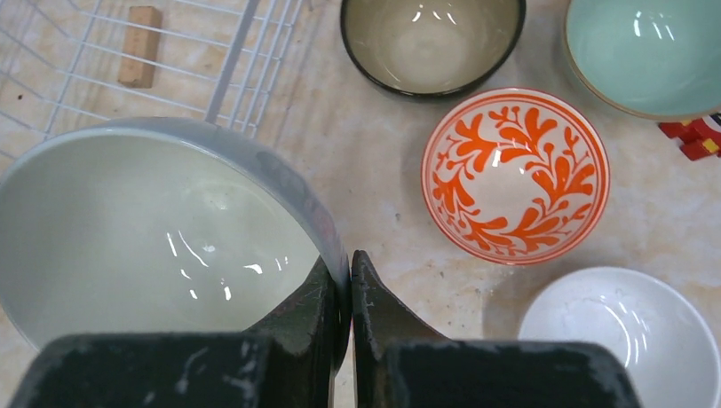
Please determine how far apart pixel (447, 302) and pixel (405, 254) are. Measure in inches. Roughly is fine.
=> 2 in
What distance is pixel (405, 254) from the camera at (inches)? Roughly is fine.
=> 12 in
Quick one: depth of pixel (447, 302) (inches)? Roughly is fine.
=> 12 in
